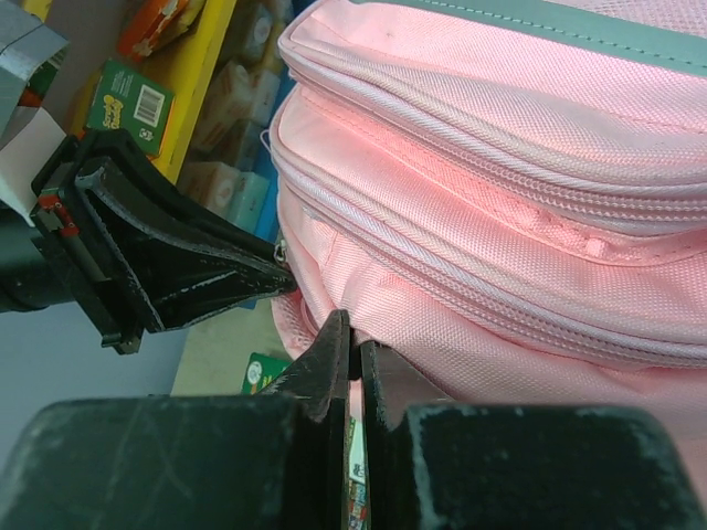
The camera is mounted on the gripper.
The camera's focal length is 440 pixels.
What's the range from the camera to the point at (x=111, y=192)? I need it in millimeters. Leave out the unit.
189
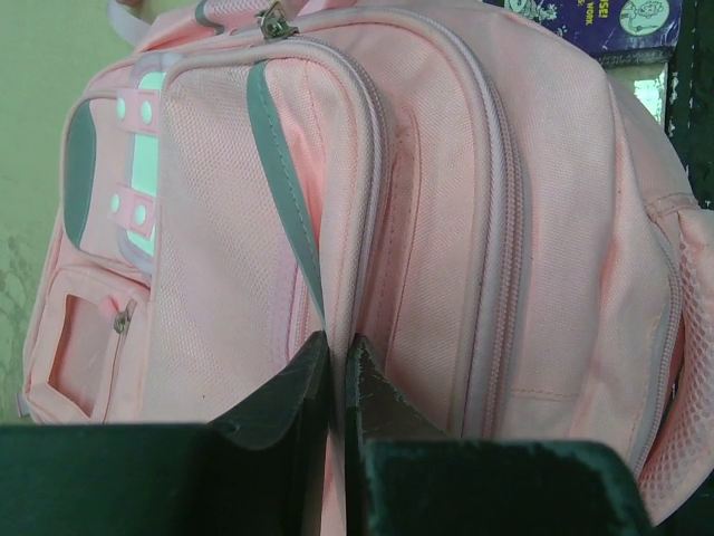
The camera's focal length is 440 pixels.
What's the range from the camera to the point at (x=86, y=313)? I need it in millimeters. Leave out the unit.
316
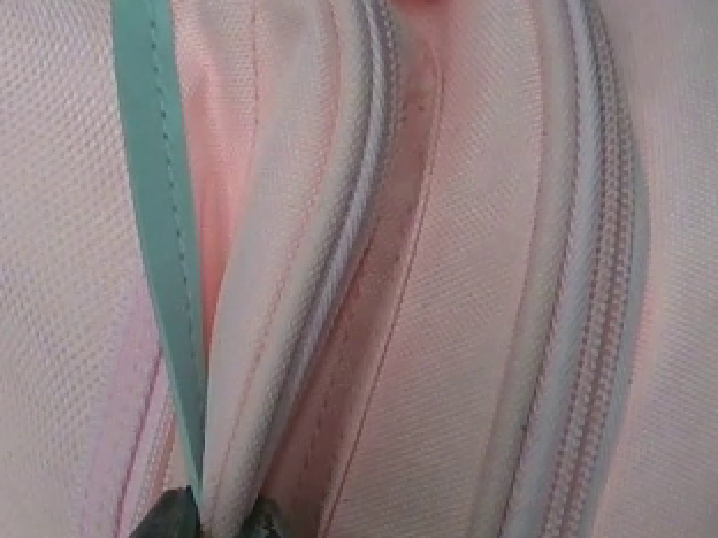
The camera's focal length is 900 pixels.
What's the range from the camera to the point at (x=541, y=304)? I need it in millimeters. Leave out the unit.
135
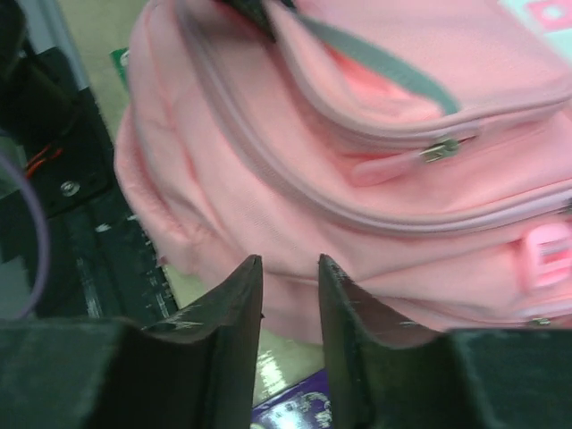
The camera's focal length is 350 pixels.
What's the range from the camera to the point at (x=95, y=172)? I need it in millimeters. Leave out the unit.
328
